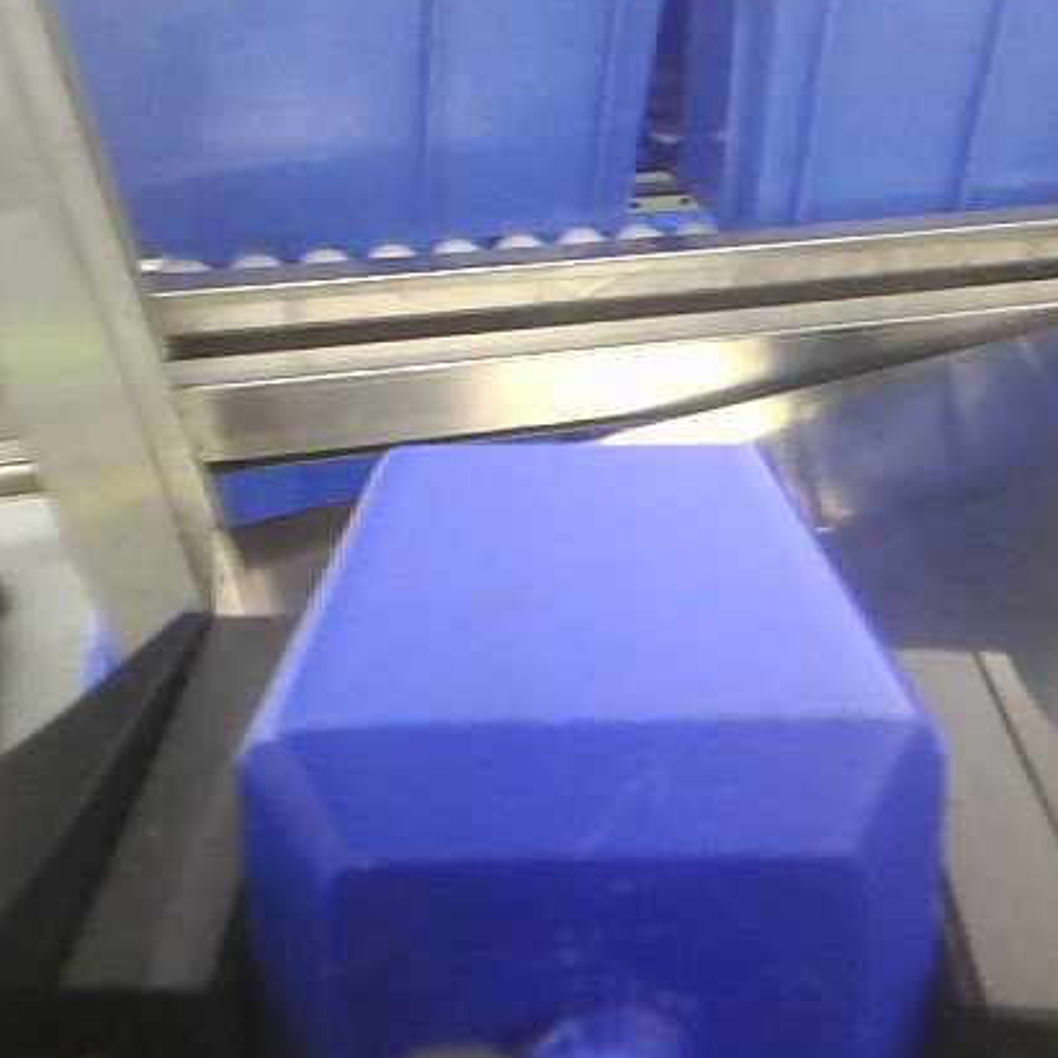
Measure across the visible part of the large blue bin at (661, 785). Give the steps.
Real size ~ 4.1 cm
Opposite edges: (243, 785), (940, 785)
Apparent size = 940 - 243 = 697 px
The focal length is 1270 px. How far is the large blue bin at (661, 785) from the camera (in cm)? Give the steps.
Depth = focal length * real size / apparent size = 1270 * 4.1 / 697 = 7.5 cm
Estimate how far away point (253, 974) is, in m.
0.079
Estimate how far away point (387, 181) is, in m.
0.644
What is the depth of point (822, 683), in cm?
7.9
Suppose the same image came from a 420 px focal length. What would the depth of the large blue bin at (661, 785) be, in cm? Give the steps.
Depth = focal length * real size / apparent size = 420 * 4.1 / 697 = 2.5 cm
